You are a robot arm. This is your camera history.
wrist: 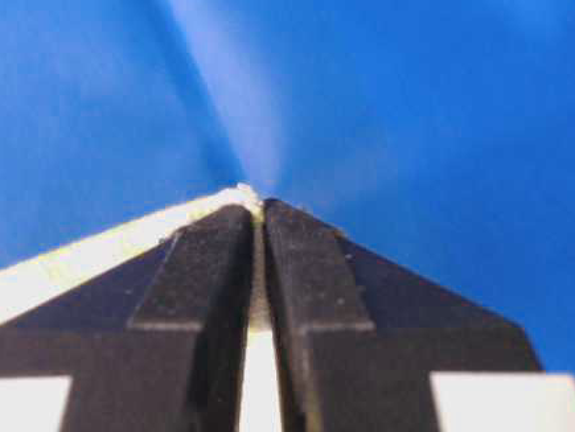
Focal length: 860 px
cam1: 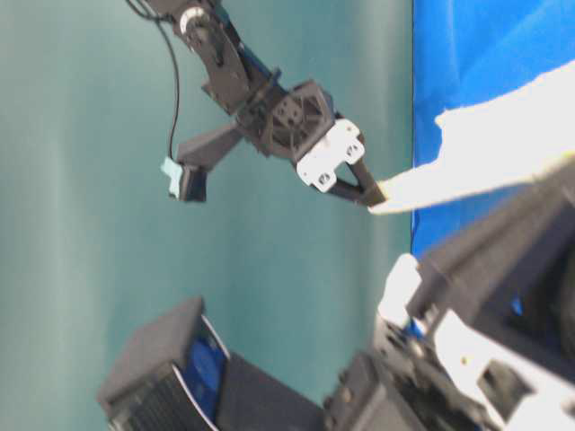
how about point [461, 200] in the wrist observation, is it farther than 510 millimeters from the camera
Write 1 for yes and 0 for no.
0
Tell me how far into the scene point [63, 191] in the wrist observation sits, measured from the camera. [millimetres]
Around 258 millimeters
